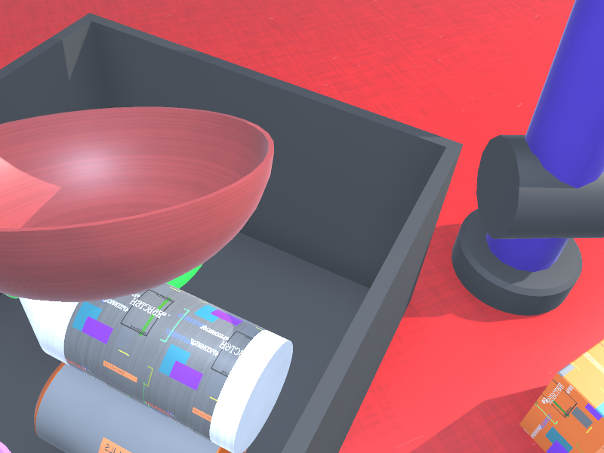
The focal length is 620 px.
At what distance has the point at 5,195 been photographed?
38.9 cm

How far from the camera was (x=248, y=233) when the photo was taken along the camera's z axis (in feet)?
1.825

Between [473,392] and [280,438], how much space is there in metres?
0.151

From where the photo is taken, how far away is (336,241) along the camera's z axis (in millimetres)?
509

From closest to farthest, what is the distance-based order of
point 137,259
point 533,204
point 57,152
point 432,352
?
point 137,259
point 57,152
point 533,204
point 432,352

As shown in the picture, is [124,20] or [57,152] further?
[124,20]

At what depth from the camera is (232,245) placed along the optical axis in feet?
1.805

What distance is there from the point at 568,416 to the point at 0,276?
1.150 ft

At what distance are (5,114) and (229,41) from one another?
0.402 metres

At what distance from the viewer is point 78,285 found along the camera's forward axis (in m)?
0.277

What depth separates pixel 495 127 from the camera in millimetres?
699

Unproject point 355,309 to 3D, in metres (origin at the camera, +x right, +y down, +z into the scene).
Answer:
(0.044, 0.069, 0.513)

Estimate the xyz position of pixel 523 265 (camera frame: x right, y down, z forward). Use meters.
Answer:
(0.180, 0.032, 0.508)

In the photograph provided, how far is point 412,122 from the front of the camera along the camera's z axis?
69.5 cm

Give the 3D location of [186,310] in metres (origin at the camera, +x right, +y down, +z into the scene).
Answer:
(-0.064, 0.047, 0.348)

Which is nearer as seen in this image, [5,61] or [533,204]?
[533,204]

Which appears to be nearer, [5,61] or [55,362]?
[55,362]

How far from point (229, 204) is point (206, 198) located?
1.7 centimetres

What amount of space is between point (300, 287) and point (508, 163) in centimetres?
19.3

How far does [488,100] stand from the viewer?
73.4 centimetres

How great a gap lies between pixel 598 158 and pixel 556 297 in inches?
5.11

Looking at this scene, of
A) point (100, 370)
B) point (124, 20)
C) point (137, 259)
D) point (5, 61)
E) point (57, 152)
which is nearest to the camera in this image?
point (137, 259)

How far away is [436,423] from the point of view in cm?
45.3
